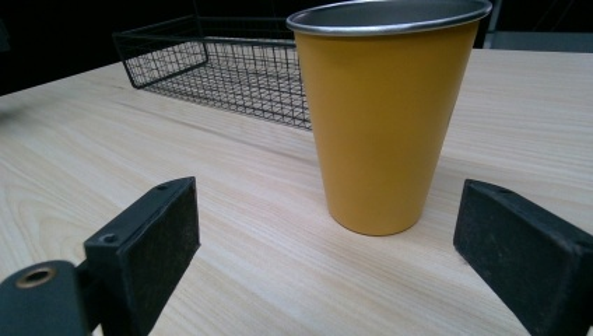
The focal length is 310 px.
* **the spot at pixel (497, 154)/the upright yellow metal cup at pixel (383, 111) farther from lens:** The spot at pixel (497, 154).
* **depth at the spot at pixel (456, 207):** 7.3 in.
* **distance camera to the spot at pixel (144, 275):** 2.5 in.
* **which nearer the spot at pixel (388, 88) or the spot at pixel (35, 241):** The spot at pixel (388, 88).
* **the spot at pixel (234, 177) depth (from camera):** 9.3 in.
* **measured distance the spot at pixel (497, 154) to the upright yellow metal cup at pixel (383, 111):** 6.1 in.
